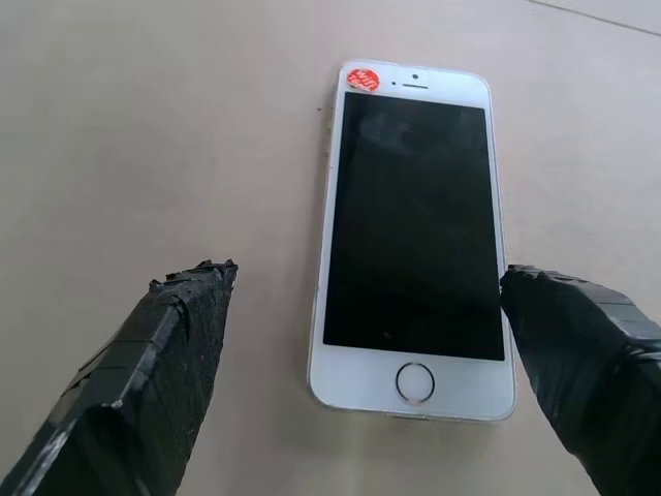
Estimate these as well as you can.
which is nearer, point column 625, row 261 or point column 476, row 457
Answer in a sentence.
Out of point column 625, row 261 and point column 476, row 457, closest to the camera is point column 476, row 457.
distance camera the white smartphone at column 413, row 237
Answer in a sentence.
The white smartphone at column 413, row 237 is at a depth of 11.9 cm.
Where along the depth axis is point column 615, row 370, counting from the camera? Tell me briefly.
The scene depth at point column 615, row 370 is 6.1 cm.
